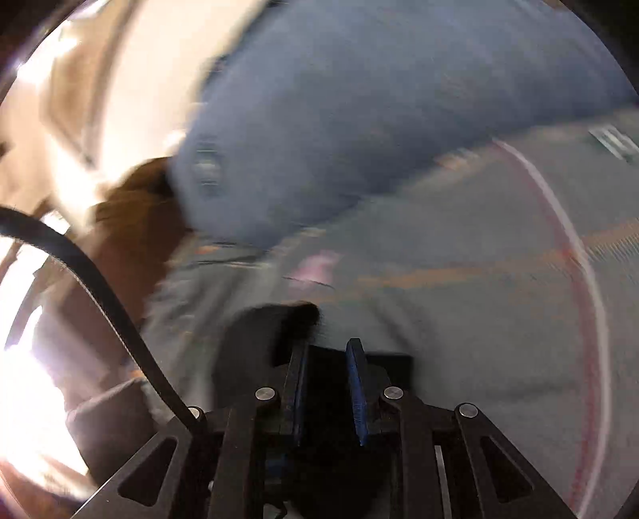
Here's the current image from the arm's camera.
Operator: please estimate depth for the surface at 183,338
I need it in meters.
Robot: 0.478 m
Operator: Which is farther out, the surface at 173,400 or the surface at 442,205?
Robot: the surface at 442,205
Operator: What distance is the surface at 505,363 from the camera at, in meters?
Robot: 0.102 m
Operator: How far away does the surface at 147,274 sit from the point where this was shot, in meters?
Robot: 0.646 m
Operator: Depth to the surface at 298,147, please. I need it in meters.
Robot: 0.402 m
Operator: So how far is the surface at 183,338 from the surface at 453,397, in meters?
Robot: 0.529 m
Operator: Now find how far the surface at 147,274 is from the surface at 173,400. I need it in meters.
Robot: 0.774 m
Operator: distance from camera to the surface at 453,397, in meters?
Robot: 0.115 m
